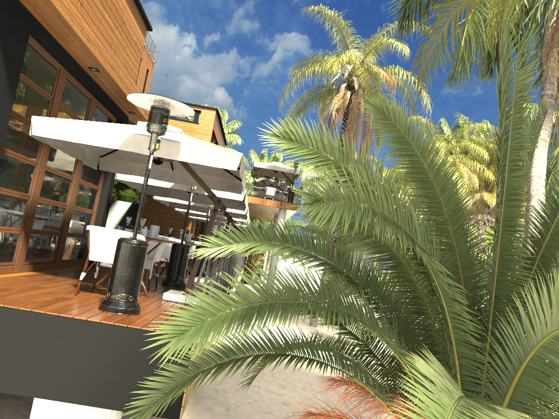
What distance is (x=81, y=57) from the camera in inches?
256

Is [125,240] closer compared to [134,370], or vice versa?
[134,370]

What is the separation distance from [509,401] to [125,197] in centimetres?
1504

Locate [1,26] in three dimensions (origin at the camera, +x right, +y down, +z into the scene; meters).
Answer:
(-2.79, -1.75, 4.86)

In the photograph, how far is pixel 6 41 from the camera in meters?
4.99

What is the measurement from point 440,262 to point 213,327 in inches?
82.6

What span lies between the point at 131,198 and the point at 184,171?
9342mm

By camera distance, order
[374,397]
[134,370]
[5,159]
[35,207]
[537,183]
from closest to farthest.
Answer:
[134,370]
[374,397]
[5,159]
[35,207]
[537,183]

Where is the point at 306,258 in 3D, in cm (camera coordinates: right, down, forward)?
(23, 50, 417)

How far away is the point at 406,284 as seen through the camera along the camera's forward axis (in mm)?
4530

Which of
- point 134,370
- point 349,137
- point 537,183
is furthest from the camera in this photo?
point 349,137

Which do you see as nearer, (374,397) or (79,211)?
(374,397)

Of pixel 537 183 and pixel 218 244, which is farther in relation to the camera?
pixel 537 183

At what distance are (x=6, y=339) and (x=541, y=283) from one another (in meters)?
4.30

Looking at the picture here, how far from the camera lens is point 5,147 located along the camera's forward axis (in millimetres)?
5602

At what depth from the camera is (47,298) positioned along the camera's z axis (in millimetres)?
4843

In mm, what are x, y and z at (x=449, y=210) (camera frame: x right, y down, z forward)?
(1521, 90, 4330)

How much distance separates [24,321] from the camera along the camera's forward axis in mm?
4133

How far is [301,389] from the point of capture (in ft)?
32.8

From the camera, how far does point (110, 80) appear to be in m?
7.36

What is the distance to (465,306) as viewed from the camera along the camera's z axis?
13.5ft

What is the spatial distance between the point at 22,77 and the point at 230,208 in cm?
602

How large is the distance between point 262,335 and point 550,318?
13.0 metres
